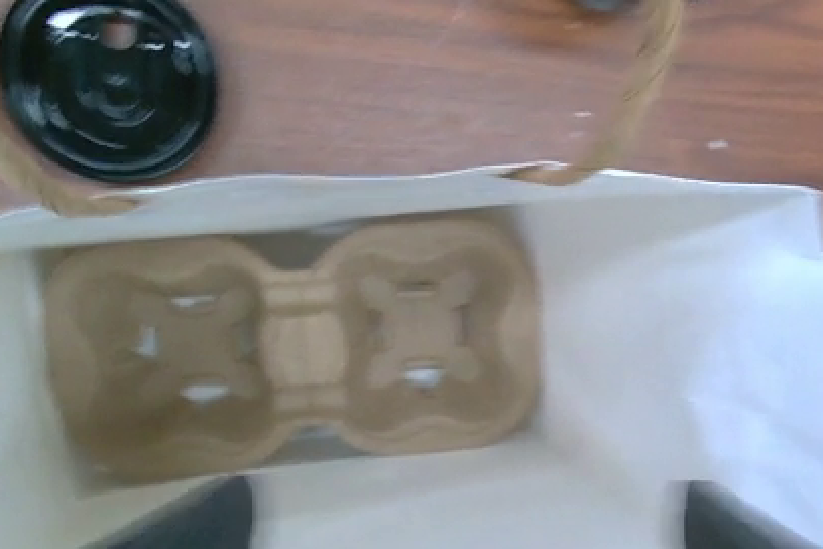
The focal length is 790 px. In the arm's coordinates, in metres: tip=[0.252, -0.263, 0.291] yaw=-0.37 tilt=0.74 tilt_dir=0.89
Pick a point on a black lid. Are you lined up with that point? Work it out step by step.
Black lid: at (105, 71)
Spot straight below the gripper: (348, 353)
Error right in the image ≈ -0.103 m
Error up in the image ≈ 0.127 m
Image right, in the arm's axes = (cos(yaw), sin(yaw)) = (cos(-0.37), sin(-0.37)) = (0.932, -0.362)
Image up, in the arm's axes = (-sin(yaw), cos(yaw)) = (0.362, 0.932)
Move = error right · image right + error up · image up = -0.103 · (0.932, -0.362) + 0.127 · (0.362, 0.932) = (-0.050, 0.156) m
Target = tip + move = (0.252, -0.263) + (-0.050, 0.156) = (0.202, -0.107) m
Length of the move = √((-0.050)² + 0.156²) = 0.164 m
Lined up (within 0.02 m)? 0.164 ≥ 0.02, so no
